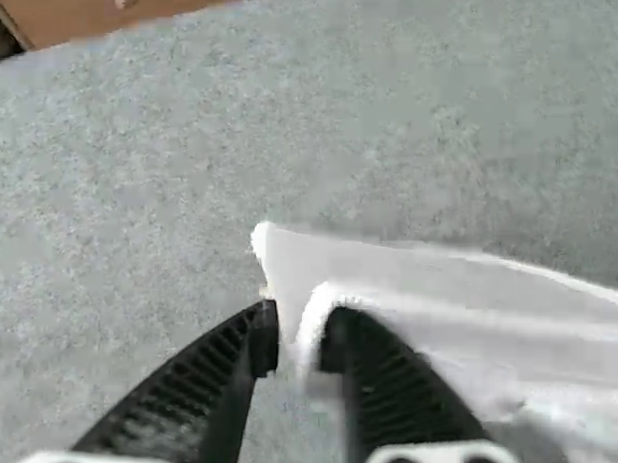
1. Which would the camera see as farther away: the point at 448,420 or the point at 217,280?
The point at 217,280 is further.
2. Depth reading at the point at 198,70? Round it.
0.38 metres.
3. Taking depth into account, what's the distance between the point at 55,192 and the point at 459,96? Round it.
Close to 0.30 metres.
4. Roughly how far is the point at 111,369 from the point at 217,280 in the actual scene? Round it.
Best guess: 0.08 metres.
5. Let me know whether the point at 111,369 is farther from the camera than 0.7 metres.
no
6. the camera and the point at 370,110 more than 0.54 metres apart?
no
7. At what distance from the camera does the point at 459,96 appear? Round it.
I'd say 0.36 metres.
8. What depth would a depth sensor at the camera report for the point at 55,192? Round it.
I'd estimate 0.35 metres.
